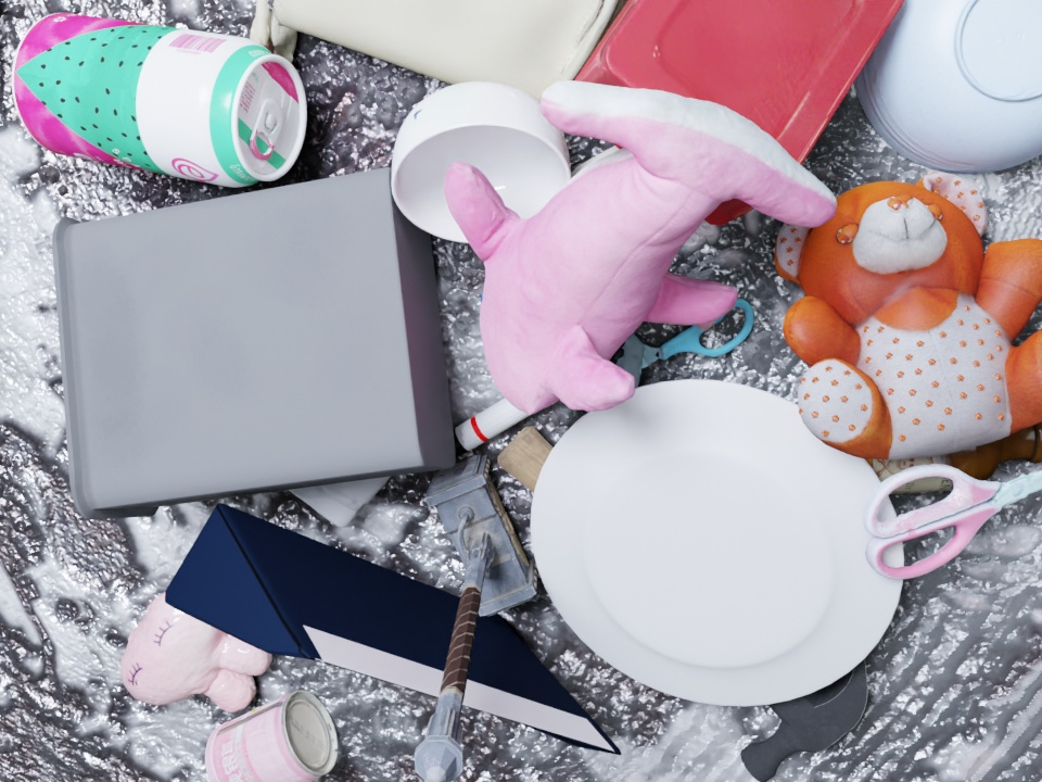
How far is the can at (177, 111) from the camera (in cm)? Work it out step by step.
Opposite edges: (12, 74), (305, 124)
Actual size ≈ 18.5 cm
Apparent size = √((305 - 12)² + (124 - 74)²) = 297 px
Focal length ≈ 1000 px
Depth = focal length × actual size / apparent size = 1000 × 18.5 / 297 = 62.3 cm
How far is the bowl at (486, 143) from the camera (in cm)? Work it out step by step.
Opposite edges: (390, 166), (570, 166)
Actual size ≈ 10.7 cm
Apparent size = 570 - 390 = 180 px
Depth = focal length × actual size / apparent size = 1000 × 10.7 / 180 = 59.4 cm
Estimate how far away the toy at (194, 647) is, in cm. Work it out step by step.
Opposite edges: (129, 635), (251, 702)
Actual size ≈ 10.5 cm
Apparent size = √((251 - 129)² + (702 - 635)²) = 139 px
Depth = focal length × actual size / apparent size = 1000 × 10.5 / 139 = 75.5 cm
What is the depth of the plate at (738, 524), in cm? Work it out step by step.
Opposite edges: (540, 581), (901, 581)
Actual size ≈ 23.4 cm
Apparent size = 901 - 540 = 361 px
Depth = focal length × actual size / apparent size = 1000 × 23.4 / 361 = 64.8 cm
